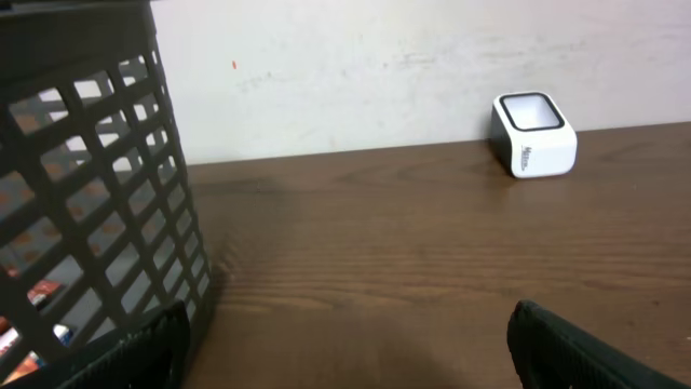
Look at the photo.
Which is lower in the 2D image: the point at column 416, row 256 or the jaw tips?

The jaw tips.

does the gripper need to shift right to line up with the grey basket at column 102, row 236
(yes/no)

no

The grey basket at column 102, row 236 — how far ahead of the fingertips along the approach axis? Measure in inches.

3.4 in forward.

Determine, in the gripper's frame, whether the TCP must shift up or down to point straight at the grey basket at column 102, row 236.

Down.

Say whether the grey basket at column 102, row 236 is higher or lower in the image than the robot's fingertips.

Higher.

